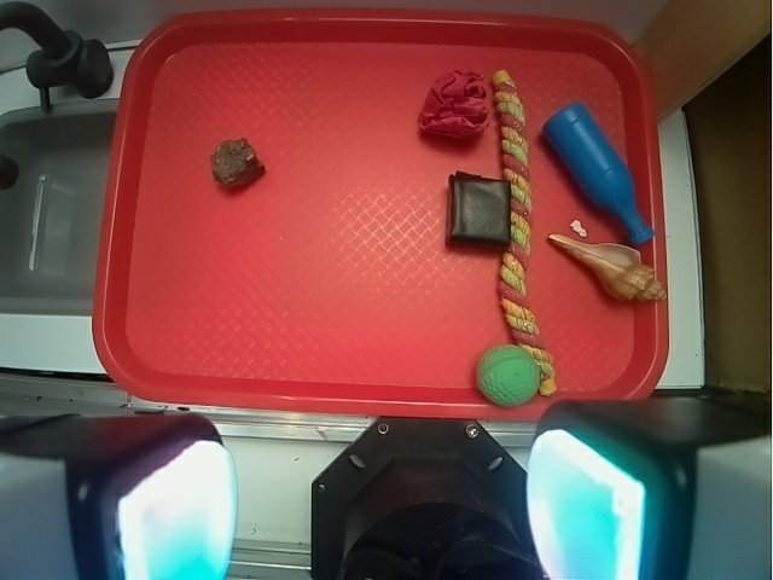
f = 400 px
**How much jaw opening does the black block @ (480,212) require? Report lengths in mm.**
42 millimeters

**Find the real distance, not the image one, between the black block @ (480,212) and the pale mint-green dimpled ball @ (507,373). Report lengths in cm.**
11.2 centimeters

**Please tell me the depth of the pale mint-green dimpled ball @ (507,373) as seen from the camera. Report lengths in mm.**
262 millimeters

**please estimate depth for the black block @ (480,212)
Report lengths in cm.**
27.6 centimeters

